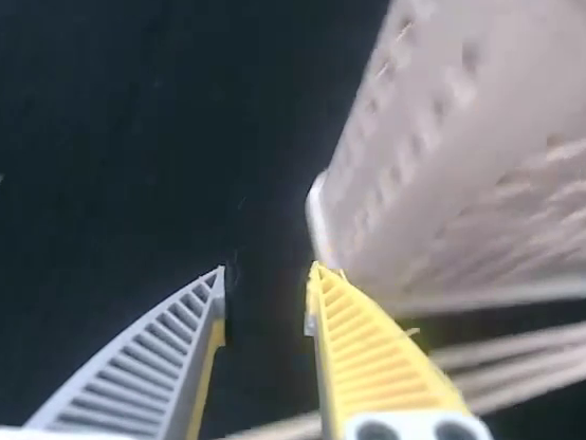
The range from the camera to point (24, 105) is 225 millimetres.
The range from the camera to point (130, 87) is 240 millimetres.
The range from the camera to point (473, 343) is 211 millimetres.
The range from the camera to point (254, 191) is 225 millimetres.
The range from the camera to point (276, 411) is 184 millimetres.
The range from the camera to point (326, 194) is 212 millimetres.
